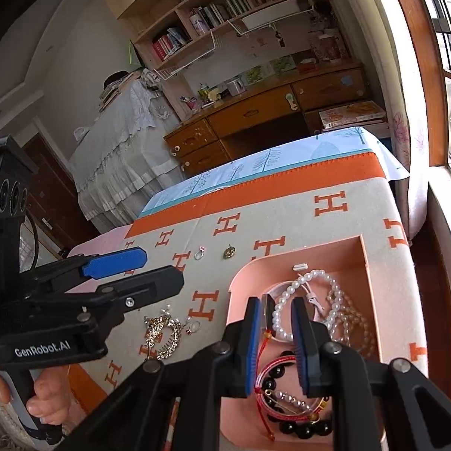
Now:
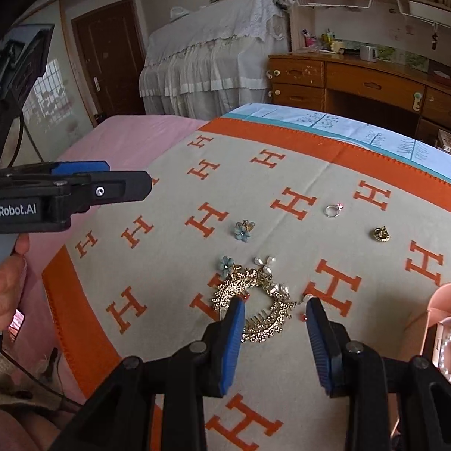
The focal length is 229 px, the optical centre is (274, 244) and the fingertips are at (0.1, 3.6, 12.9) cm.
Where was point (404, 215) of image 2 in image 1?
[249, 225]
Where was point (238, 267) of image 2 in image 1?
[152, 319]
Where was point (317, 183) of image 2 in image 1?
[191, 239]
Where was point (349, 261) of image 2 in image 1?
[211, 283]
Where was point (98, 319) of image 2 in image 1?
[102, 388]
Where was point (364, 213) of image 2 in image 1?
[220, 242]
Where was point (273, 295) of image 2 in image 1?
[171, 327]
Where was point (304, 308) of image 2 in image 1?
[188, 326]
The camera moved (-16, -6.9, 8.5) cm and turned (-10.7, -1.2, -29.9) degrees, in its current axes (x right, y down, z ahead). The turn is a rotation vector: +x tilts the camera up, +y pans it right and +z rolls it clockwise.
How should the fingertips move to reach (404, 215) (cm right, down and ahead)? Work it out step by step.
Match in image 1: (249, 225)
Lens distortion: too large to triangulate
Depth ≈ 25.6 cm
Right of the camera ≈ 16.4 cm
Down from the camera ≈ -3.6 cm
From the fingertips = (right, down, depth) − fingertips = (16.4, -3.6, 25.6) − (0.1, 3.6, 12.9) = (16.3, -7.2, 12.7) cm
Would the fingertips close on that exact spot? no
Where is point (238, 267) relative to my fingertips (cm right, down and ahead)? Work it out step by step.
Match in image 1: (152, 319)
Lens distortion: too large to triangulate
Depth ≈ 22.9 cm
Right of the camera = (x − centre x) × depth / focal length = (238 − 274) × 22.9 / 229 = -3.6 cm
Down from the camera = (y − centre y) × depth / focal length = (267 − 244) × 22.9 / 229 = 2.3 cm
From the fingertips = (right, down, depth) − fingertips = (-3.6, 2.3, 22.9) − (0.1, 3.6, 12.9) = (-3.7, -1.3, 10.0) cm
Would the fingertips close on that exact spot? no
